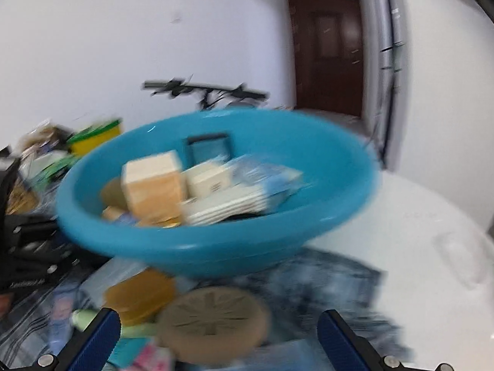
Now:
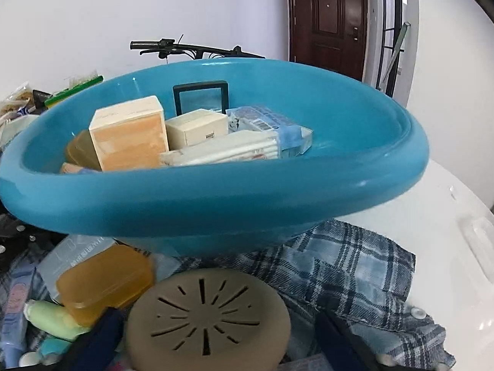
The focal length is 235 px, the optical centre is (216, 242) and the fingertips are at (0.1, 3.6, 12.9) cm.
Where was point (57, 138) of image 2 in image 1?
[94, 184]
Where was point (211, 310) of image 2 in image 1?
[215, 311]
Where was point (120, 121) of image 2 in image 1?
[146, 177]
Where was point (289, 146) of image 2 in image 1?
[278, 191]
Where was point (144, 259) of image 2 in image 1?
[169, 279]
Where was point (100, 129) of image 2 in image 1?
[131, 184]
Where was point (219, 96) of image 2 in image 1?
[225, 143]
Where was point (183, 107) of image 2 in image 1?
[196, 155]
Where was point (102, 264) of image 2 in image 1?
[139, 282]
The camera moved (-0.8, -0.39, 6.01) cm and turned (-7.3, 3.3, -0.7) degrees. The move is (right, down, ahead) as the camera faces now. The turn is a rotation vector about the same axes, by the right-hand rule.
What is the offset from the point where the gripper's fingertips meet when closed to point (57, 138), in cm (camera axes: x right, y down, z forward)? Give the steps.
In image 1: (94, 184)
Lens distortion: too large to triangulate
Depth ≈ 17.2 cm
Right of the camera ≈ -15.4 cm
Down from the camera ≈ -10.1 cm
From the fingertips = (right, down, depth) - fingertips = (-15.4, -10.1, 17.2) - (0.1, 3.6, 12.9) = (-15.5, -13.7, 4.3) cm
Would the fingertips close on that exact spot? no
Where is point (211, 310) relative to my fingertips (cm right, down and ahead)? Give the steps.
In image 1: (215, 311)
Lens distortion: small
With the camera's turn undone = (215, 311) rotated by (7.3, -3.3, 0.7) degrees = (201, 279)
Parallax in y = 279 - 310 = -31 px
Pixels from centre = 279 - 242 = 37 px
Depth = (focal length · move down - pixels from centre · move ahead) / parallax = (235 · (-0.39) - 37 · 6.01) / (-31) = (-91.65 - 222.37) / (-31) = -314.02 / (-31) = 10.1 cm
Right of the camera = (x - centre x) · depth / focal length = (211 - 216) · 10.1 / 235 = -0.2 cm
Down from the camera = (y - centre y) · depth / focal length = (310 - 242) · 10.1 / 235 = 2.9 cm
From the fingertips = (right, down, depth) - fingertips = (-0.2, 2.9, 10.1) - (0.1, 3.6, 12.9) = (-0.3, -0.7, -2.8) cm
Would the fingertips close on that exact spot? maybe
